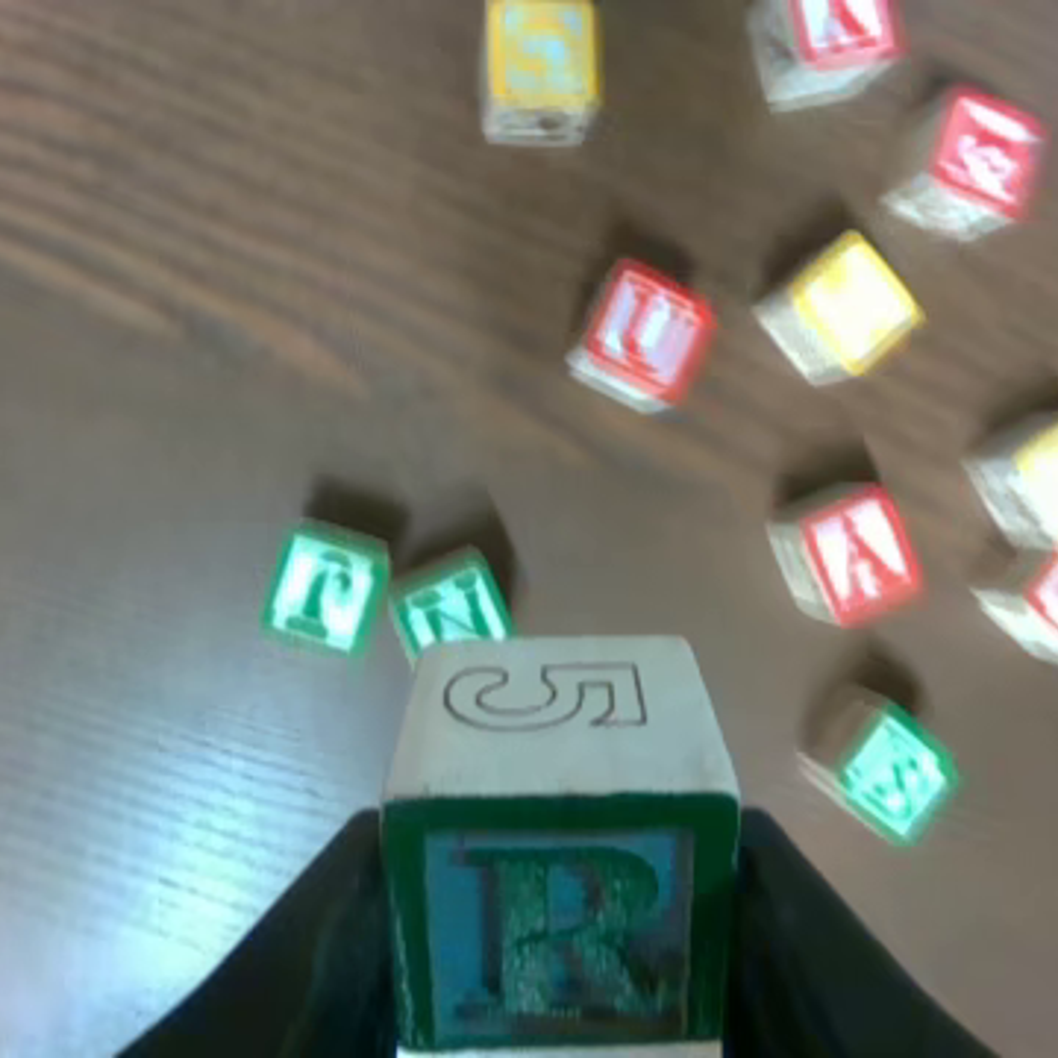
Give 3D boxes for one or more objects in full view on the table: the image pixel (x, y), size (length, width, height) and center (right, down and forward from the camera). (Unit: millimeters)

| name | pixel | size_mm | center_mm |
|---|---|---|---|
| yellow letter block | [844, 310] | [35, 33, 31] | [94, -66, 297] |

